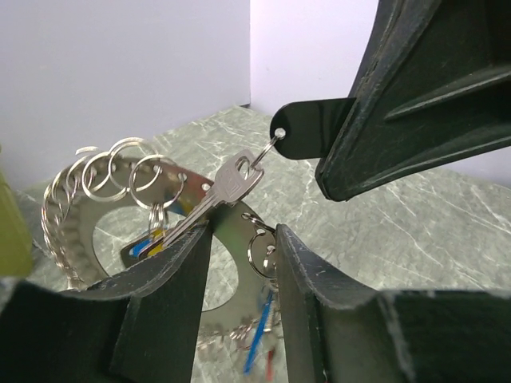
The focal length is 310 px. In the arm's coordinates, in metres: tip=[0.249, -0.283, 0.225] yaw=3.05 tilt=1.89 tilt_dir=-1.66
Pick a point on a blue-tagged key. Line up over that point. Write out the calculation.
Blue-tagged key: pixel (265, 314)
Spot straight below the gripper: (242, 242)
Offset right in the picture ≈ 0.012 m
Offset up in the picture ≈ -0.006 m
Picture right, in the arm's axes = (cos(yaw), sin(yaw)) = (cos(3.05), sin(3.05)) = (-0.996, 0.091)
Picture up, in the arm's axes = (-sin(yaw), cos(yaw)) = (-0.091, -0.996)
Move = offset right · picture right + offset up · picture up = 0.012 · (-0.996, 0.091) + (-0.006) · (-0.091, -0.996) = (-0.011, 0.007) m
Target = tip + move = (0.249, -0.283) + (-0.011, 0.007) = (0.238, -0.276) m
Length of the move = √((-0.011)² + 0.007²) = 0.013 m
Lined up already (within 0.02 m)? 0.013 < 0.02, so yes
